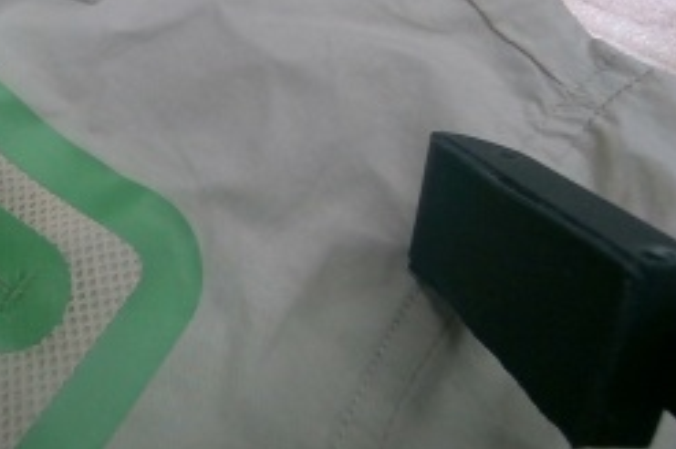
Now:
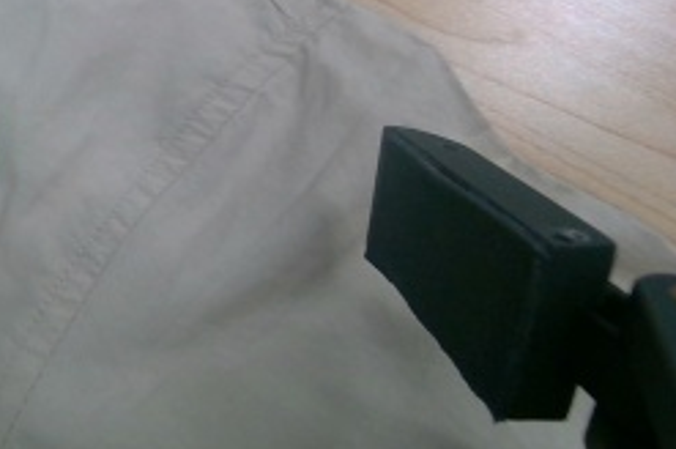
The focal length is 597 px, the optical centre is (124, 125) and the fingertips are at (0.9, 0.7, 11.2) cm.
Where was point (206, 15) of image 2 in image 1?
[453, 79]
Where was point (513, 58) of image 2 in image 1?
out of view
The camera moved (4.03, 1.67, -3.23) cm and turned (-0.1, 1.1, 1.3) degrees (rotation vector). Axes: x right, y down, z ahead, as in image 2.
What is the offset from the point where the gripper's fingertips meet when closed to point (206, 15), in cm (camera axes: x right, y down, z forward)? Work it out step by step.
In image 1: (453, 79)
Lens distortion: small
Without the rotation = (453, 79) rotated by (0.1, -1.1, -1.3) degrees = (437, 71)
Shift in x = 437 - 206 = 231 px
Pixels from centre = 437 - 124 = 313 px
Depth = (focal length · move right - pixels from centre · move ahead) / shift = (597 · 4.03 - 313 · (-3.23)) / 231 = (2405.91 - (-1010.99)) / 231 = 3416.9 / 231 = 14.8 cm
Right of the camera = (x - centre x) · depth / focal length = (206 - 124) · 14.8 / 597 = 2.0 cm
Down from the camera = (y - centre y) · depth / focal length = (15 - 125) · 14.8 / 597 = -2.7 cm
From the fingertips = (right, down, depth) - fingertips = (2.0, -2.7, 14.8) - (0.9, 0.7, 11.2) = (1.1, -3.4, 3.6) cm
Between the fingers? no
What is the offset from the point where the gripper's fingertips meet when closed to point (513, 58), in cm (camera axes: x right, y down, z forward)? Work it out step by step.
In image 1: out of view, so can't triangulate
Estimated depth ≈ 14.5 cm
Right of the camera = (x - centre x) · depth / focal length = (513 - 124) · 14.5 / 597 = 9.4 cm
Down from the camera = (y - centre y) · depth / focal length = (58 - 125) · 14.5 / 597 = -1.6 cm
From the fingertips = (right, down, depth) - fingertips = (9.4, -1.6, 14.5) - (0.9, 0.7, 11.2) = (8.5, -2.3, 3.3) cm
Between the fingers? no
